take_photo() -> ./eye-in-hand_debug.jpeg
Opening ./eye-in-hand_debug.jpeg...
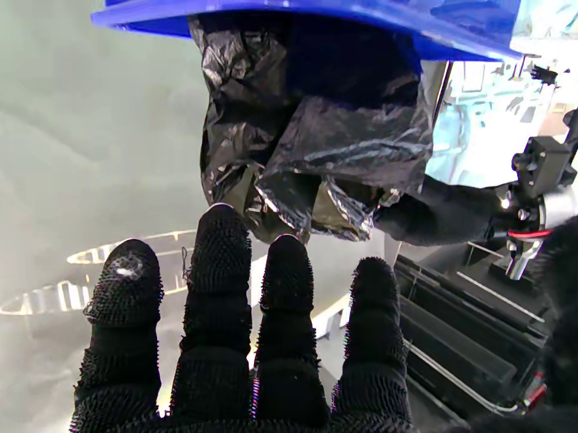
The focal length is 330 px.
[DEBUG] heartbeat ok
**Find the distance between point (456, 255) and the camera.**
452.5 centimetres

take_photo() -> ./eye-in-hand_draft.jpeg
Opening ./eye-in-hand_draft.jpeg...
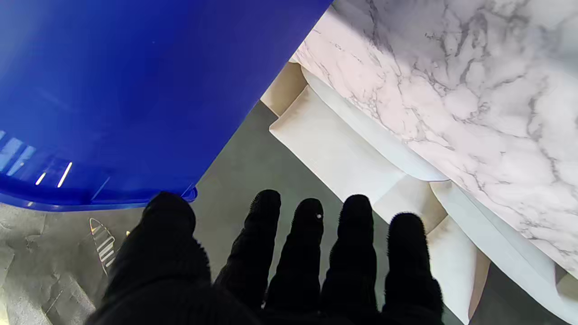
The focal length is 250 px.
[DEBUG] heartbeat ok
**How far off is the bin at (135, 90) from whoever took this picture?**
12.0 centimetres

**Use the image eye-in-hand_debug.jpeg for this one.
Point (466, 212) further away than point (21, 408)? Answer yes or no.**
No

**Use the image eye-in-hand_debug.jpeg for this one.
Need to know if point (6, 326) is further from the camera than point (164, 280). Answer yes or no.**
No

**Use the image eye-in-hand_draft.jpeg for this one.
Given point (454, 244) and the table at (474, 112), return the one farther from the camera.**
Point (454, 244)

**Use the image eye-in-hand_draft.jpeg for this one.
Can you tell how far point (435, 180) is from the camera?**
54.3 centimetres

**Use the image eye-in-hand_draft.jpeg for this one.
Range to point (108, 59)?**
10.3 centimetres

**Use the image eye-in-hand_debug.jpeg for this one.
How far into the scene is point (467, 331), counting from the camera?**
314.2 centimetres

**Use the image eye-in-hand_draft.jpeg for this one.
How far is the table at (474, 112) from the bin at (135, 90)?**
27.9 centimetres

